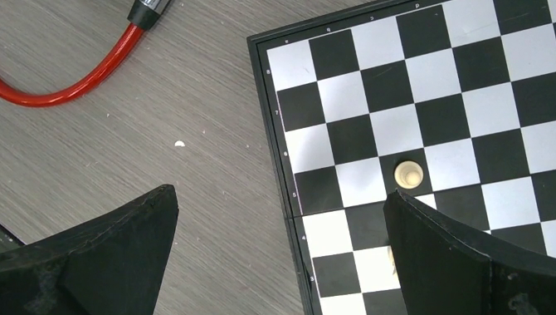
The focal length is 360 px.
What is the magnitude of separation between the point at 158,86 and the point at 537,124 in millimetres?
324

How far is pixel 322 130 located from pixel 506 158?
0.466ft

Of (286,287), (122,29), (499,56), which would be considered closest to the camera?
(499,56)

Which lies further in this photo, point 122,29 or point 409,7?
point 122,29

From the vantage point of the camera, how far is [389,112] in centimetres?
28.3

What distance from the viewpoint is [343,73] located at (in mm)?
290

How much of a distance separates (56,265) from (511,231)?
298 millimetres

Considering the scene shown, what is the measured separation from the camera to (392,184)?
28.6 centimetres

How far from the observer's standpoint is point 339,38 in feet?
0.949

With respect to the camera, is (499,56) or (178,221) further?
(178,221)

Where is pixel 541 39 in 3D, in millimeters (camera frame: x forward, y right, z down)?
(257, 196, -87)

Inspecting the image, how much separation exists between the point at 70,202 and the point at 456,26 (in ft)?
1.306

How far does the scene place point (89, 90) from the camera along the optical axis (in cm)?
36.3

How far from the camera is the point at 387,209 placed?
0.146m

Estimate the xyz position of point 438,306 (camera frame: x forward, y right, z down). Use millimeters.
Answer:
(97, 44, 41)

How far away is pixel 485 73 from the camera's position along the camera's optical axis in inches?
10.50

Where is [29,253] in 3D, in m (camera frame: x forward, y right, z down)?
(0.080, -0.055, 0.021)

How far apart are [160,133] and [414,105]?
23.3 centimetres

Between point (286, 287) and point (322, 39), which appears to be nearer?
point (322, 39)

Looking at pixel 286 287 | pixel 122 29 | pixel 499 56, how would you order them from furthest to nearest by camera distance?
pixel 122 29
pixel 286 287
pixel 499 56

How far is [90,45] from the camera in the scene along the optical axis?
14.29 inches

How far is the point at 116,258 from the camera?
98 mm

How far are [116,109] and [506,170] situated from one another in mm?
352
